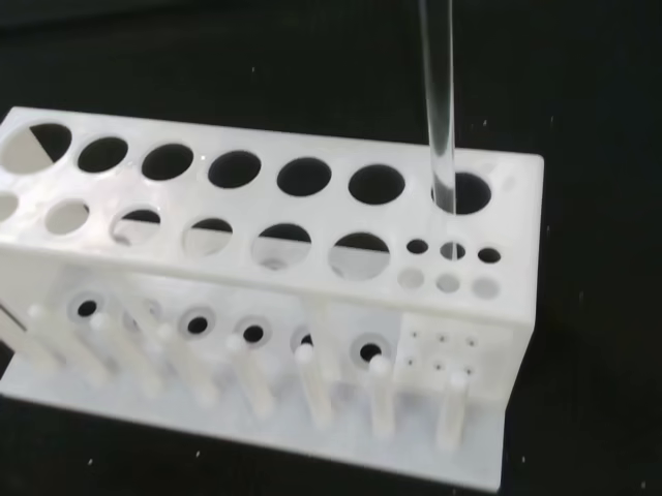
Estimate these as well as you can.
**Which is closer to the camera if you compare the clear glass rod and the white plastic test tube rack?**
The clear glass rod

